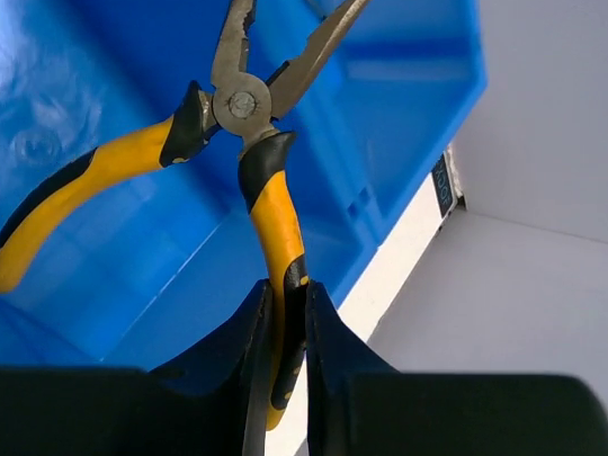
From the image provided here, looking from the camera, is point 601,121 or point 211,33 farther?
point 601,121

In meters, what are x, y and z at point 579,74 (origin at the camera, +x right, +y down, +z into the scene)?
(0.257, -0.143, 0.407)

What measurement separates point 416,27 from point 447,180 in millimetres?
282

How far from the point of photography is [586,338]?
465 mm

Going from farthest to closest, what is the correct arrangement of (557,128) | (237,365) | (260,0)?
(557,128) → (260,0) → (237,365)

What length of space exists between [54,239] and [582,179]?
0.514m

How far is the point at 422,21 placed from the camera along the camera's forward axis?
0.286m

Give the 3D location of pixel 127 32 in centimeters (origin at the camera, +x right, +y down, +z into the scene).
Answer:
(-8.1, -9.0, 20.5)

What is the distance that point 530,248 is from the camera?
22.15 inches

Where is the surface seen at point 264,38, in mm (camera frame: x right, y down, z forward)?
(-14, -69, 162)

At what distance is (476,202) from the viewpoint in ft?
2.012

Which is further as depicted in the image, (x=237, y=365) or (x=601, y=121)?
(x=601, y=121)

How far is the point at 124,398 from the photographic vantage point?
32 millimetres

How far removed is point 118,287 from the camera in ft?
0.839

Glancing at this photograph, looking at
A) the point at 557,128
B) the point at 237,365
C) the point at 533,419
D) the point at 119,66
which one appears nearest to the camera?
the point at 533,419

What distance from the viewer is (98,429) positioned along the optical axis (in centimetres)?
3.1

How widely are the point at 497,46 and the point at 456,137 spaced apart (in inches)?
5.25

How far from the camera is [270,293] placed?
12.9cm

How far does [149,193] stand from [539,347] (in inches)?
17.36

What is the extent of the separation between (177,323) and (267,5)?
179mm

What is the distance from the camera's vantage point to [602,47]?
14.97 inches

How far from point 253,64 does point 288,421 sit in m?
0.351

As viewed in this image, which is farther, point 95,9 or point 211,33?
point 95,9
